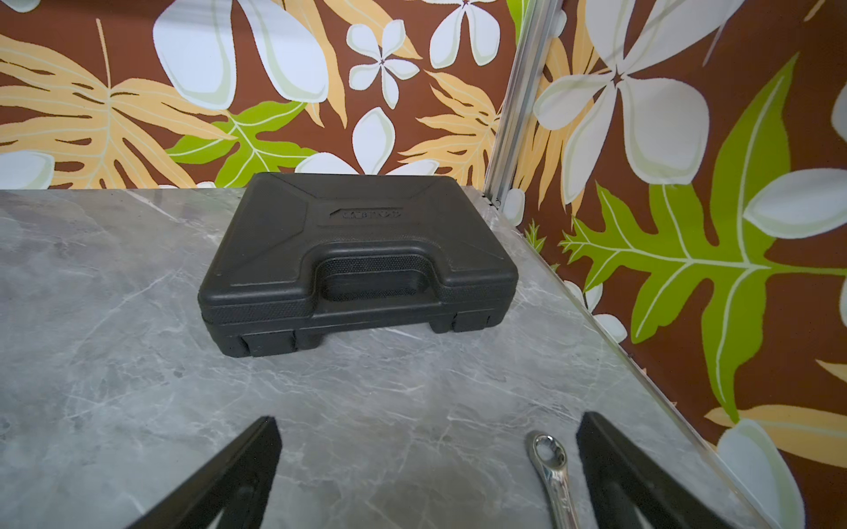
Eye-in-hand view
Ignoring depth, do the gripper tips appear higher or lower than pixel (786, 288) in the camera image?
The gripper tips are lower in the camera image.

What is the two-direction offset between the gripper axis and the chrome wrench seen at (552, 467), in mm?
Go 82 millimeters to the right and 103 millimeters down.

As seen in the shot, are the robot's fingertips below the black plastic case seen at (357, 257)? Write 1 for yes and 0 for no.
1.

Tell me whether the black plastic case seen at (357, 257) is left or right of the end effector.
Hmm, left.

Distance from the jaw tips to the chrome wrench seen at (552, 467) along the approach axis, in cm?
5.2 centimeters ahead.

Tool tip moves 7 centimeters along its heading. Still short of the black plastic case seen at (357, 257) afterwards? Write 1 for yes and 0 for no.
1

